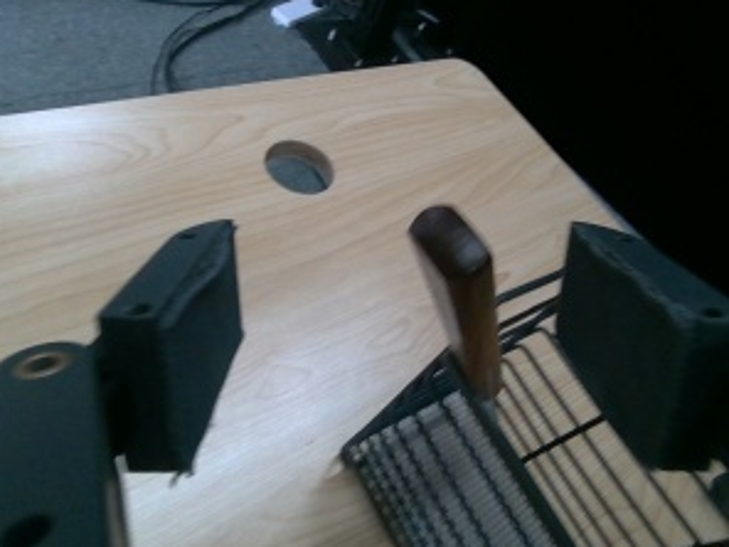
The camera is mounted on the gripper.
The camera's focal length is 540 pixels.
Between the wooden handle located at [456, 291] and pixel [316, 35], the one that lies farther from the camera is pixel [316, 35].
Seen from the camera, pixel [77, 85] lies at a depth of 1193 mm.
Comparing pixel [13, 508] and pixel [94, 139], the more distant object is pixel [94, 139].
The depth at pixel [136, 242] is 297 mm.
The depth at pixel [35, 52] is 1200 mm.
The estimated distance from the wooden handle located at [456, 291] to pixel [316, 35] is 1669 mm.
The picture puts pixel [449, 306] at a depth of 110 mm.
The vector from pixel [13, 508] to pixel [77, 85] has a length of 1372 mm.
